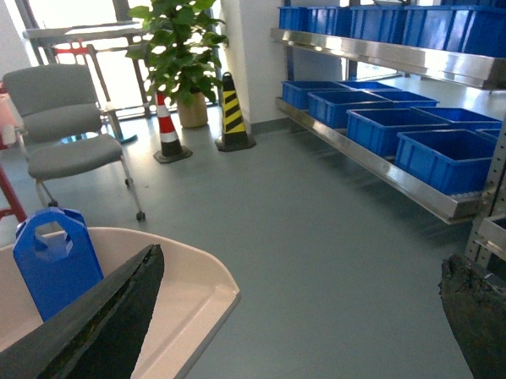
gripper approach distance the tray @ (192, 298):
11cm.
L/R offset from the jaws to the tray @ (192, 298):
7cm left.
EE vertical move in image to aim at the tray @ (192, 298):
Down.
